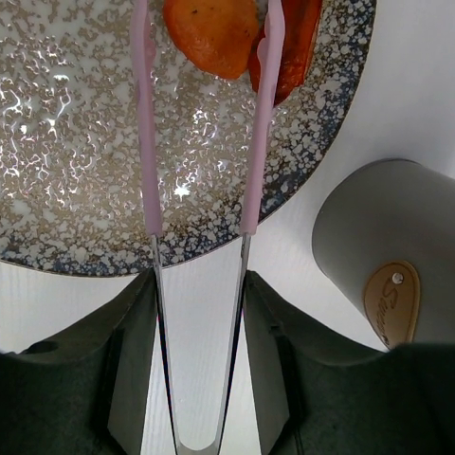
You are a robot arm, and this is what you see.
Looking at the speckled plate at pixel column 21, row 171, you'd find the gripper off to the right in this shot.
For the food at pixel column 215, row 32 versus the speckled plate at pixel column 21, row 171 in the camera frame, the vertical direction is up.
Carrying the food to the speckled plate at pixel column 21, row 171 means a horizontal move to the left in the frame.
